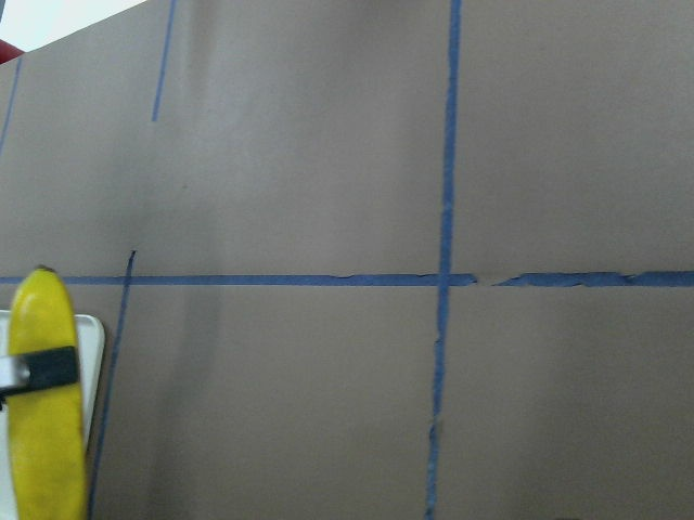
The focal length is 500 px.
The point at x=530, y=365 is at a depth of 35.9 centimeters.
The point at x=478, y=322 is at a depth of 38.4 centimeters.
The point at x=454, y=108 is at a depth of 42.9 centimeters.
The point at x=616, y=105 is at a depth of 36.3 centimeters.
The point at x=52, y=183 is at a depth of 74.4 centimeters.
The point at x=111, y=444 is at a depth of 56.6 centimeters.
